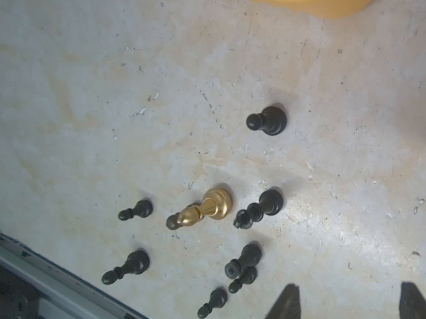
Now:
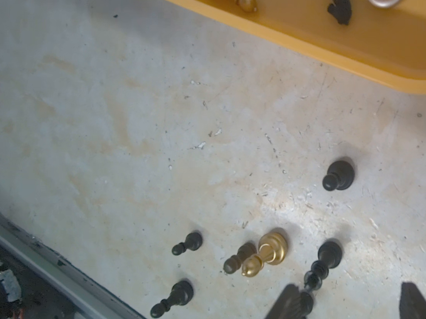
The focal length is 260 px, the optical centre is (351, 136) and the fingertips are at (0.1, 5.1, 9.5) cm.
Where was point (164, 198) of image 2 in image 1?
[112, 170]
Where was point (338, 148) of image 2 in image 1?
[269, 95]
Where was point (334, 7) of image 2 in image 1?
out of view
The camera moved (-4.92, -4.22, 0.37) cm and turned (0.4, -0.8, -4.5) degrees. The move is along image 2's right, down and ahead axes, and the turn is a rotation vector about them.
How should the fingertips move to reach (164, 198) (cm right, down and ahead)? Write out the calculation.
In image 1: (112, 170)
Lens distortion: small
Corrected for the turn = (112, 170) rotated by (-0.4, 0.8, 4.5) degrees = (116, 153)
Disparity in x = 116 - 164 = -48 px
Pixels from centre = 116 - 351 = -235 px
Depth = (focal length * move right - pixels from centre * move ahead) / disparity = (260 * (-4.92) - (-235) * 0.37) / (-48) = (-1279.2 - (-86.95)) / (-48) = -1192.25 / (-48) = 24.8 cm
Right of the camera ~ -17.9 cm
Down from the camera ~ 5.5 cm
From the fingertips = (right, down, depth) - fingertips = (-17.9, 5.5, 24.8) - (0.1, 5.1, 9.5) = (-18.0, 0.4, 15.3) cm
Is that point where the fingertips would close? no
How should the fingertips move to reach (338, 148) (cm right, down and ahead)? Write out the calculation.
In image 1: (269, 95)
Lens distortion: small
Corrected for the turn = (269, 95) rotated by (-0.4, 0.8, 4.5) degrees = (276, 91)
Disparity in x = 276 - 338 = -62 px
Pixels from centre = 276 - 351 = -75 px
Depth = (focal length * move right - pixels from centre * move ahead) / disparity = (260 * (-4.92) - (-75) * 0.37) / (-62) = (-1279.2 - (-27.75)) / (-62) = -1251.45 / (-62) = 20.2 cm
Right of the camera = (x - centre x) * depth / focal length = (338 - 351) * 20.2 / 260 = -1.0 cm
Down from the camera = (y - centre y) * depth / focal length = (148 - 136) * 20.2 / 260 = 0.9 cm
From the fingertips = (right, down, depth) - fingertips = (-1.0, 0.9, 20.2) - (0.1, 5.1, 9.5) = (-1.1, -4.2, 10.7) cm
Is that point where the fingertips would close? no
